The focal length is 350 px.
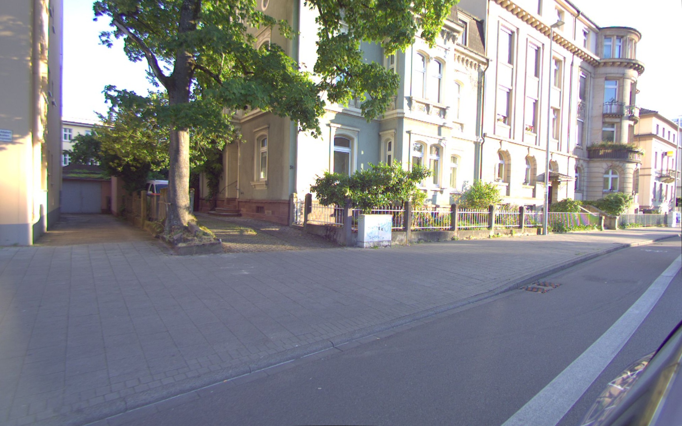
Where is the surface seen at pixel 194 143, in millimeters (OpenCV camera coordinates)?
(-4549, -1998, 11281)

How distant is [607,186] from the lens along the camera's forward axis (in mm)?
34747

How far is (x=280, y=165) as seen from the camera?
46.4 ft

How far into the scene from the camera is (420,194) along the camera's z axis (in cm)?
1385

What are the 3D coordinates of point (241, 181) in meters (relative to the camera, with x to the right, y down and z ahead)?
(-4.70, -1.33, 17.49)

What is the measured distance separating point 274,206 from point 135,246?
6.63 metres

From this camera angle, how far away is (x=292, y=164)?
13383mm

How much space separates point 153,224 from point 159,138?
105 inches

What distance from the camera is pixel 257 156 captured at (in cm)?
1607

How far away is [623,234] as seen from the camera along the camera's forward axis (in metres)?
19.2

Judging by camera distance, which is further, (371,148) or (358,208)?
(371,148)

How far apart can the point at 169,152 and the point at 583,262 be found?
1186 centimetres

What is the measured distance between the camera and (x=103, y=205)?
25.3 m

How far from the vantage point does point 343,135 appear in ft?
49.4

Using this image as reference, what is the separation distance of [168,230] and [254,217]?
700cm

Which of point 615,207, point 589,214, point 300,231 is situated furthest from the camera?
point 615,207

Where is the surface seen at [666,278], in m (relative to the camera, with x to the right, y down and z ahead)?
(7.36, 1.50, 7.86)

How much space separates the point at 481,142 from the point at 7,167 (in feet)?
67.7

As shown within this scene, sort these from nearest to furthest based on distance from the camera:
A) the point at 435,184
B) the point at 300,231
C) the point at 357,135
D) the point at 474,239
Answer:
the point at 300,231, the point at 474,239, the point at 357,135, the point at 435,184

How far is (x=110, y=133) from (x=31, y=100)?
97.5 inches

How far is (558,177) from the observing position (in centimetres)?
2700

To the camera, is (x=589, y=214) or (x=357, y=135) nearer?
(x=357, y=135)
